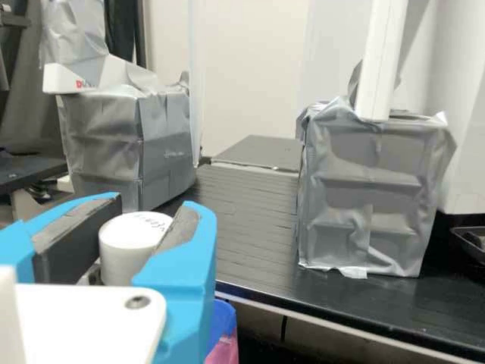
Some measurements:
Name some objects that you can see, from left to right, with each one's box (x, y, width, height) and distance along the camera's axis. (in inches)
1. silver wrapped box: [39, 0, 70, 64], 11.4 in
2. silver wrapped box: [58, 83, 137, 129], 11.6 in
3. dark gray flat box: [212, 135, 90, 37], 23.5 in
4. silver wrapped box: [296, 98, 159, 180], 8.9 in

